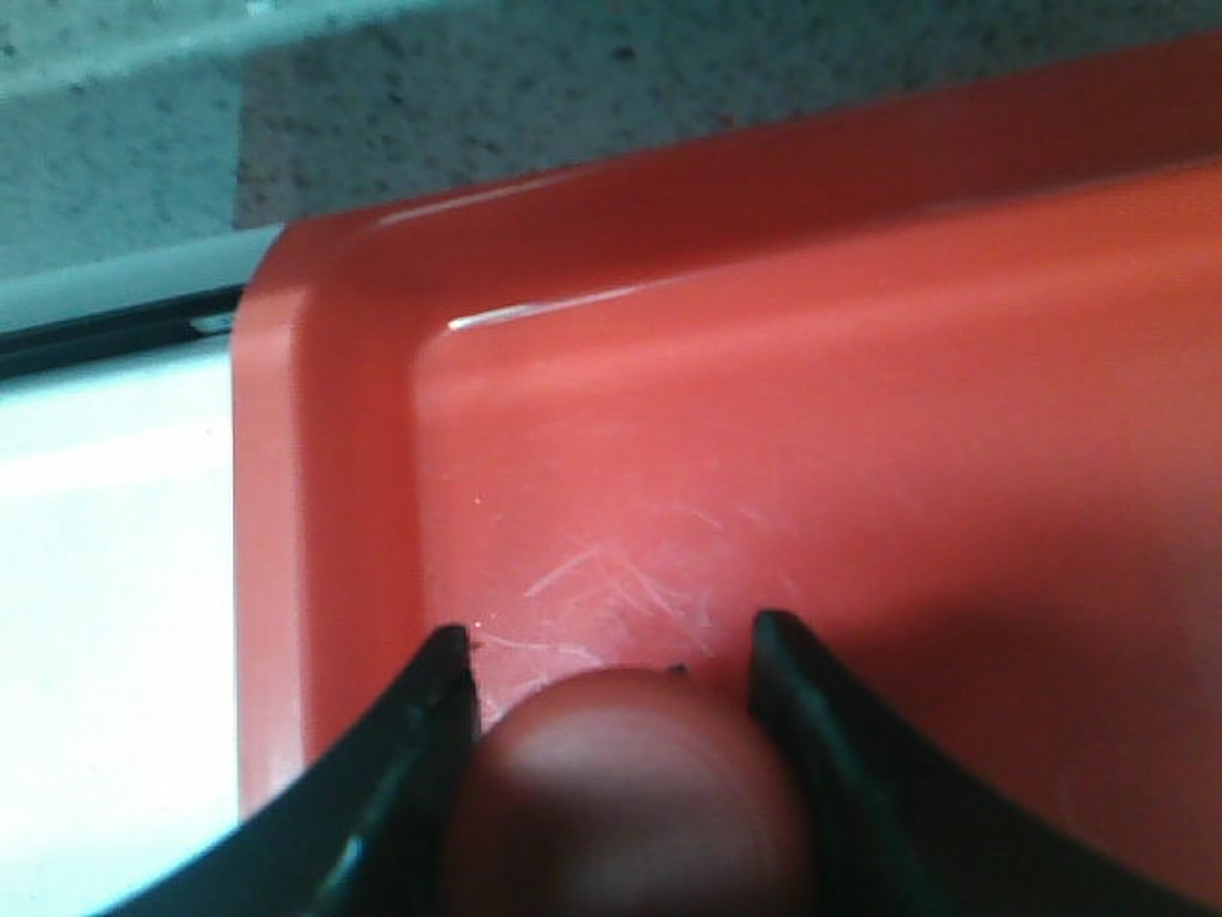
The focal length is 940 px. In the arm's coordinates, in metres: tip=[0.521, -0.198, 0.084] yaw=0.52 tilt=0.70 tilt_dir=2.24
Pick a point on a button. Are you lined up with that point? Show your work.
Button: pixel (631, 803)
Where the gripper would land if lowered vertically: (629, 694)
Offset right in the picture ≈ 0.002 m
Offset up in the picture ≈ -0.012 m
Picture right, in the arm's axes = (cos(yaw), sin(yaw)) = (cos(0.52), sin(0.52)) = (0.868, 0.497)
Picture up, in the arm's axes = (-sin(yaw), cos(yaw)) = (-0.497, 0.868)
Move = offset right * picture right + offset up * picture up = 0.002 * (0.868, 0.497) + (-0.012) * (-0.497, 0.868) = (0.008, -0.009) m
Target = tip + move = (0.521, -0.198) + (0.008, -0.009) = (0.529, -0.207) m
Distance to move = sqrt(0.008^2 + (-0.009)^2) = 0.012 m
Lined up (within 0.02 m)? 0.012 < 0.02, so yes
